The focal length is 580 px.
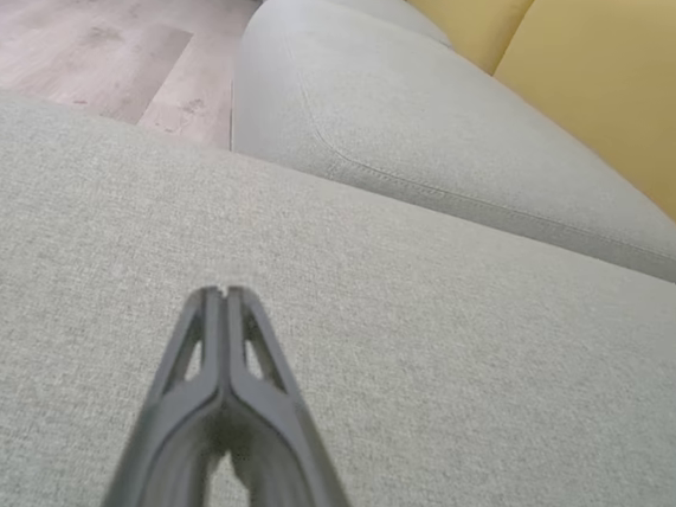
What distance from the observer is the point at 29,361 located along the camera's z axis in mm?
186

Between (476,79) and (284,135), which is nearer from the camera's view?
(284,135)

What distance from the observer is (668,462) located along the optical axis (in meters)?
0.284

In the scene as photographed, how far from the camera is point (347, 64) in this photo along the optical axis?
903 millimetres

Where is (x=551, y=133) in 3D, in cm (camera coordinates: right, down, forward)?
(31.9, -18.4, 96.4)

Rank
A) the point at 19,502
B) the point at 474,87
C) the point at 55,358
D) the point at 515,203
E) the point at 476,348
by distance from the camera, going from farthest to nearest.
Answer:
the point at 474,87 > the point at 515,203 > the point at 476,348 > the point at 55,358 > the point at 19,502

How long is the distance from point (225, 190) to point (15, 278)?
15.8 cm

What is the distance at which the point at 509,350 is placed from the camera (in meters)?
0.310

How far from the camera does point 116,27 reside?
1915 millimetres

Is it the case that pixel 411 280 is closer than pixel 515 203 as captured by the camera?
Yes

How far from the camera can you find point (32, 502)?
15.0 centimetres

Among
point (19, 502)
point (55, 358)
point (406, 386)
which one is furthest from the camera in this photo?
point (406, 386)

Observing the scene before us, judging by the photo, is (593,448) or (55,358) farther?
(593,448)

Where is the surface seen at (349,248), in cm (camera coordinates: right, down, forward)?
(0.6, -0.3, 34.3)

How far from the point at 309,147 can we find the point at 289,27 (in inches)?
22.65

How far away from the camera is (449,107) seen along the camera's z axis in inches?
32.70

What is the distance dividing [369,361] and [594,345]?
0.510 feet

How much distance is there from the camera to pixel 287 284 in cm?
28.3

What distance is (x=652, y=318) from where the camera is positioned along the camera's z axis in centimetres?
42.5

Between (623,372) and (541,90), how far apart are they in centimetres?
120.3

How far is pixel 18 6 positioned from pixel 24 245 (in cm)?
193.1

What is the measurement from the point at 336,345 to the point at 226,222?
100 millimetres

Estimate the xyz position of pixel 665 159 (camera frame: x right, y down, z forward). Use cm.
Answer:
(49.9, -14.6, 100.1)
